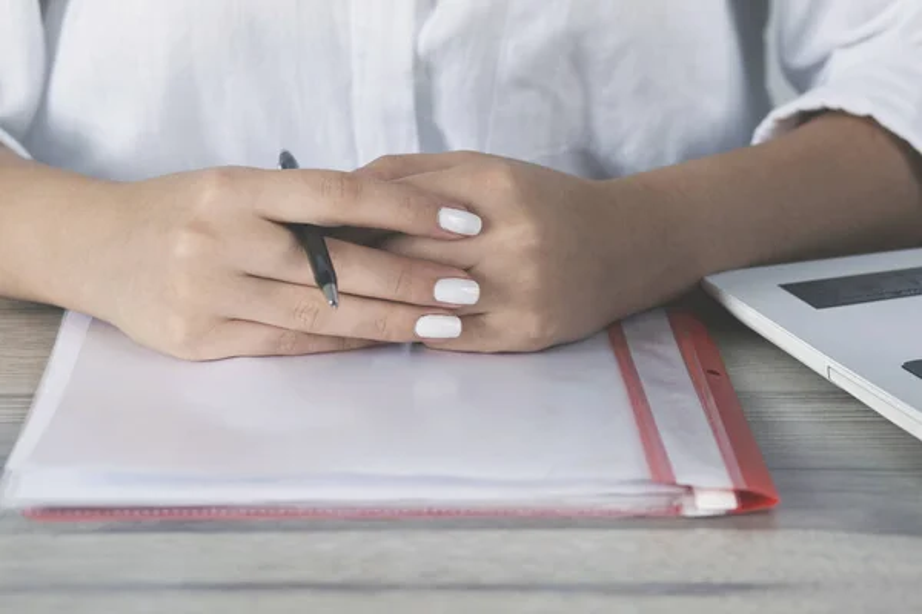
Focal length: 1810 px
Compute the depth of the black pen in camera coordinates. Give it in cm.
Roughly 78.8cm.
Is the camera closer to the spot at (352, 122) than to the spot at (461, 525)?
Nope.
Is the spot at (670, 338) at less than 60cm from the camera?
Nope.
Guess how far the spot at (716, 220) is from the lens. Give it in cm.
The depth is 88.4cm.
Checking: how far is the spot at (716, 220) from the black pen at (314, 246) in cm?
Roughly 21.3cm in a straight line.
